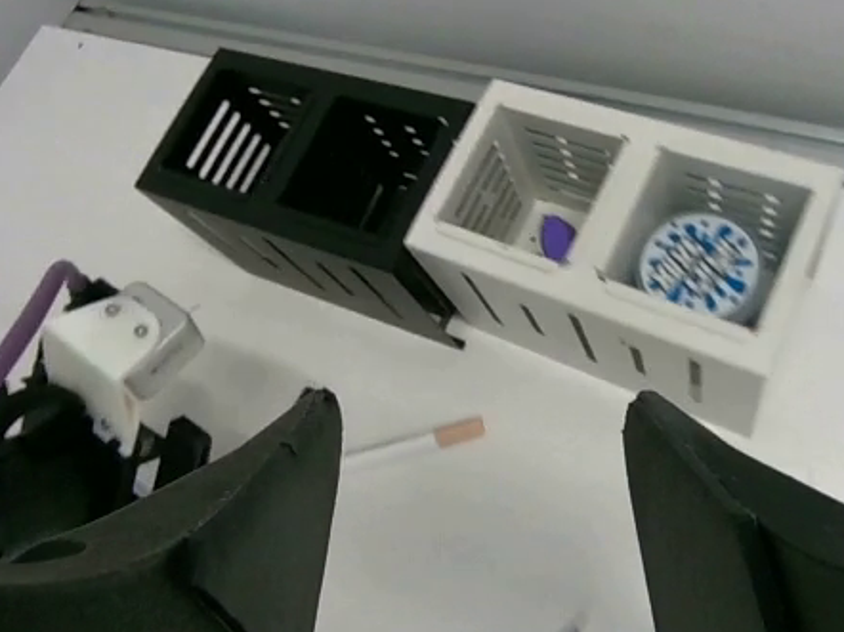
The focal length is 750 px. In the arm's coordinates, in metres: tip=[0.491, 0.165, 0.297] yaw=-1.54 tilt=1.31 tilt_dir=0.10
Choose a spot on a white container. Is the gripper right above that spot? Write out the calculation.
White container: at (535, 153)
Where the gripper would land: (631, 563)
Offset right in the image ≈ -0.027 m
Offset up in the image ≈ 0.218 m
Image right, in the arm's axes = (cos(yaw), sin(yaw)) = (cos(-1.54), sin(-1.54)) = (0.031, -1.000)
Image up, in the arm's axes = (-sin(yaw), cos(yaw)) = (1.000, 0.031)
Move = offset right × image right + offset up × image up = -0.027 × (0.031, -1.000) + 0.218 × (1.000, 0.031) = (0.217, 0.034) m
Target = tip + move = (0.491, 0.165) + (0.217, 0.034) = (0.708, 0.199) m
Distance to move = √(0.217² + 0.034²) = 0.220 m
Lined up (within 0.02 m)? 0.220 ≥ 0.02, so no
